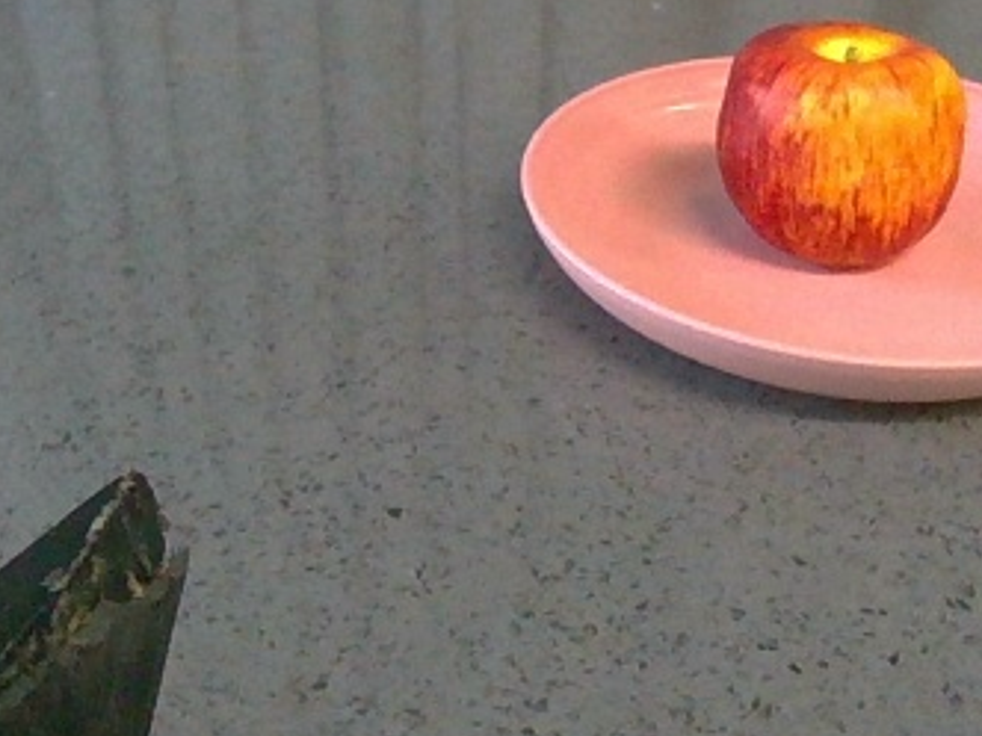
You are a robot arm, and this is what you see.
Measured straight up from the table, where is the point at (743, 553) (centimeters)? Relative to the table, the height of the point at (743, 553) is 0.0 cm.
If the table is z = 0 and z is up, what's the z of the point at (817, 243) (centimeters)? The point at (817, 243) is 1.9 cm above the table.
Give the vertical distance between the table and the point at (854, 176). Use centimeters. Measured up from the table, the point at (854, 176) is at 4.3 cm.
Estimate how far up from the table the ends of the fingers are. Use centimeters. The fingertips are 11.7 cm off the table.
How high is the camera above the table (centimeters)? The camera is 18.5 cm above the table.
